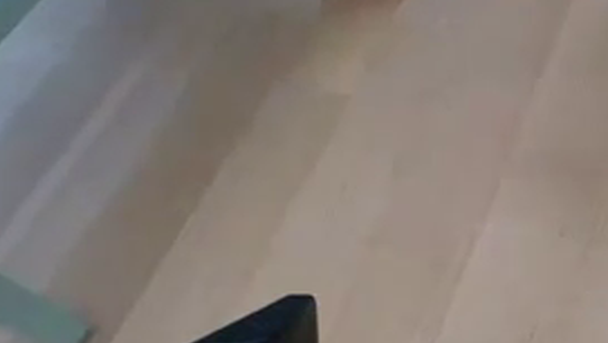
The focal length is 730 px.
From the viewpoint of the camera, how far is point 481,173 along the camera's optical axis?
32.9cm

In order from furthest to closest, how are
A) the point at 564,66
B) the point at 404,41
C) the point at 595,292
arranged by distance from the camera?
the point at 404,41 → the point at 564,66 → the point at 595,292

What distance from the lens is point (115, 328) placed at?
0.345 m

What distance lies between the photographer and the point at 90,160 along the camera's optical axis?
41.0 centimetres

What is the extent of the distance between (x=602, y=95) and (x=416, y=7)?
120 millimetres

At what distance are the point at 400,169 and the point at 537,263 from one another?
83mm

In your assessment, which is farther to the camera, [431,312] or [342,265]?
[342,265]

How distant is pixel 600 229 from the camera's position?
0.293 m

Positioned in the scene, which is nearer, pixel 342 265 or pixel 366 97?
pixel 342 265

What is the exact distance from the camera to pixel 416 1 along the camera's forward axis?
1.337 feet

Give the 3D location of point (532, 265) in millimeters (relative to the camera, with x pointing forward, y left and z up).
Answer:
(294, -96, -40)

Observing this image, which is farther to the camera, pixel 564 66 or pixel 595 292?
pixel 564 66

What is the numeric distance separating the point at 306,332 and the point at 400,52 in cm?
30.3

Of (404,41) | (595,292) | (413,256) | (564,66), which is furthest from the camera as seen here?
(404,41)

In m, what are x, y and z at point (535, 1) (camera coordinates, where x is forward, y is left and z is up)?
(0.381, -0.125, 0.093)

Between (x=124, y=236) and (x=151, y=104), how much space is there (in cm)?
8.3

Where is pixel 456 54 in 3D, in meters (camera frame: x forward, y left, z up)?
(0.375, -0.080, 0.061)

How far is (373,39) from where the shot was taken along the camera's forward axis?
0.400 metres

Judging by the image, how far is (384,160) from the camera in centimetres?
35.1

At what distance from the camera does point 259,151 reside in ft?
1.242

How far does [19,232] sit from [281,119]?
0.456ft

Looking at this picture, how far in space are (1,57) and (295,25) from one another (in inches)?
7.10

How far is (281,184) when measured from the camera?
36.2cm
